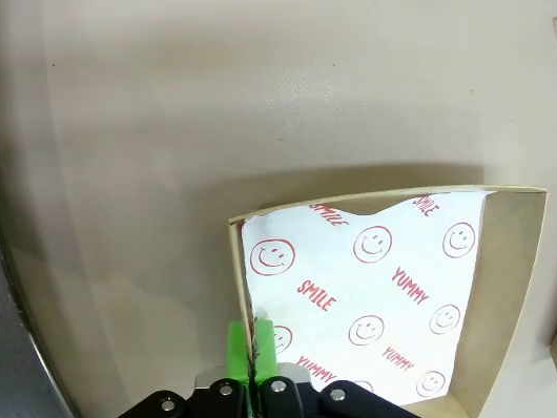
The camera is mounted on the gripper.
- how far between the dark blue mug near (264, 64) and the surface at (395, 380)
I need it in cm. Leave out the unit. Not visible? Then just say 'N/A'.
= N/A
- Can you measure the surface at (359, 21) to the surface at (390, 11)? I need it in cm. Leave out the unit.
= 1.5
- How far is the surface at (357, 229) beyond the surface at (127, 50) as seen from the camera? I need it in cm. Leave out the unit.
= 3.2
- How far into the scene is the empty paper box near (371, 292), counting from the camera? I need it in cm. Leave out the unit. Not visible? Then just say 'N/A'.
= 16.8
